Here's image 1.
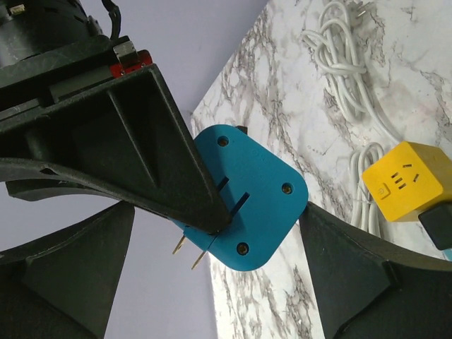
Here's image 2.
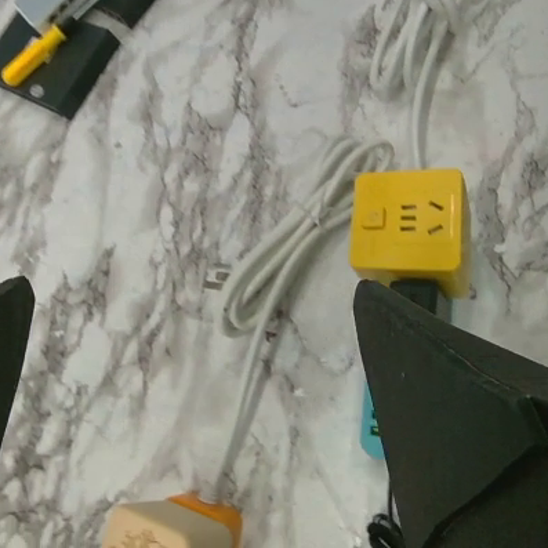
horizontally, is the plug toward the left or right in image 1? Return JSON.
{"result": "right"}
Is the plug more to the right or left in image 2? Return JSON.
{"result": "left"}
